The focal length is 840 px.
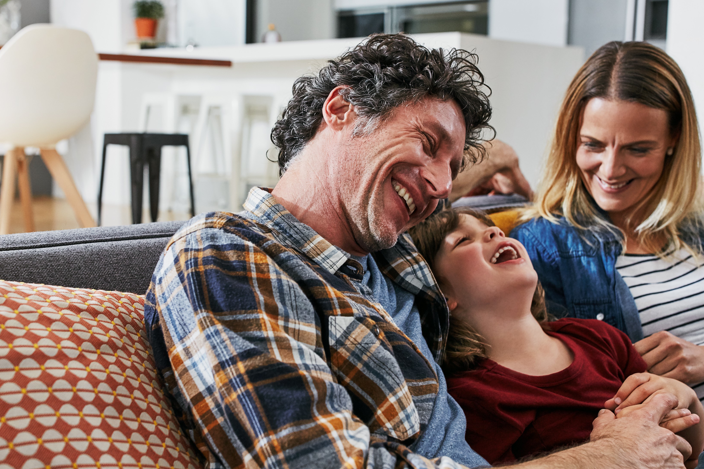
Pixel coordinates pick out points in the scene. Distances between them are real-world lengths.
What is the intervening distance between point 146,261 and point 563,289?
83cm

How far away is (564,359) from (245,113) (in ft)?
14.6

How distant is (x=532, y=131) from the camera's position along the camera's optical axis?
4.90m

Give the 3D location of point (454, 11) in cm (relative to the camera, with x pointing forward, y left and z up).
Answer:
(734, -88, 193)

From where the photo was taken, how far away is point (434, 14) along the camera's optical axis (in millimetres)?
7449

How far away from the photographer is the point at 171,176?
20.7 ft

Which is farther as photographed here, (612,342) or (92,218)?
(92,218)

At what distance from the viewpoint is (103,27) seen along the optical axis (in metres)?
6.45

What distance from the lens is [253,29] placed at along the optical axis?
26.2 feet

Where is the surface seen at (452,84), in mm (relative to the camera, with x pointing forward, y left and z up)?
(1183, -140, 210)

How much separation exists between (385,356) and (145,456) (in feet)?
0.99

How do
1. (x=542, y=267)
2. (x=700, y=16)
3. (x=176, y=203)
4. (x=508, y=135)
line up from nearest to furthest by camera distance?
(x=542, y=267)
(x=700, y=16)
(x=508, y=135)
(x=176, y=203)

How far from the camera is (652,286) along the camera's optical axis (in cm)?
167

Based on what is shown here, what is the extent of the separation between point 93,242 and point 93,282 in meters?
0.10

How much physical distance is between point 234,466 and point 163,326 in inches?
7.3

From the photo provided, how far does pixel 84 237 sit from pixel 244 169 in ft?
14.8

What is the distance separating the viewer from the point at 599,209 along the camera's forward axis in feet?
5.86

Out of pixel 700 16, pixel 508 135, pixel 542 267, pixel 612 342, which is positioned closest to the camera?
pixel 612 342

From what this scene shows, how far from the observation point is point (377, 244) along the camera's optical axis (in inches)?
45.2

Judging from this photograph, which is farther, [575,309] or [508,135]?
[508,135]

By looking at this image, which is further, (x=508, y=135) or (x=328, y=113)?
(x=508, y=135)

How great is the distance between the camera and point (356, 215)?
1133mm

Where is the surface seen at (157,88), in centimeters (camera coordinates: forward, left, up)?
(640, 150, 112)
